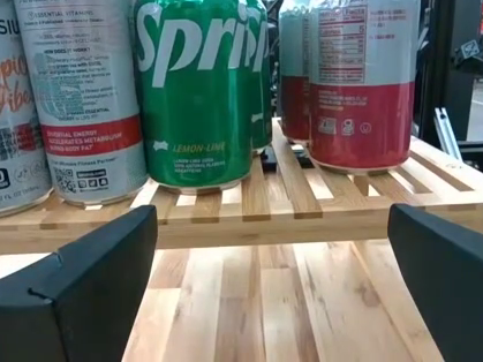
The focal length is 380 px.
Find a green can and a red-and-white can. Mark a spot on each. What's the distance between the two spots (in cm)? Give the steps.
Green can: at (191, 5), depth ≈ 18.8 cm
Red-and-white can: at (294, 9), depth ≈ 28.7 cm
Difference across the image ≈ 7.5 cm
Depth difference = 28.7 − 18.8 = 9.9 cm
Distance = √(difference across the image² + depth difference²) = √(7.5² + 9.9²) = 12.4 cm
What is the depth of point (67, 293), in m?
0.061
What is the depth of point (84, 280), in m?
0.066
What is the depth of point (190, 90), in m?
0.199
